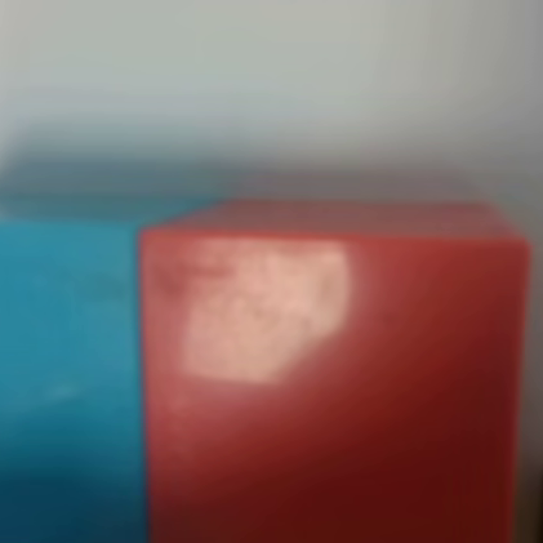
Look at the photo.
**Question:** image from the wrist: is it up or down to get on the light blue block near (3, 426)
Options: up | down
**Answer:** up

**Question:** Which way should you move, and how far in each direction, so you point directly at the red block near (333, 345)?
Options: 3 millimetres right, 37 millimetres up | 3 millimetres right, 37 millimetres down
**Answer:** 3 millimetres right, 37 millimetres up

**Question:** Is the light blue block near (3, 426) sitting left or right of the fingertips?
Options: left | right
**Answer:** left

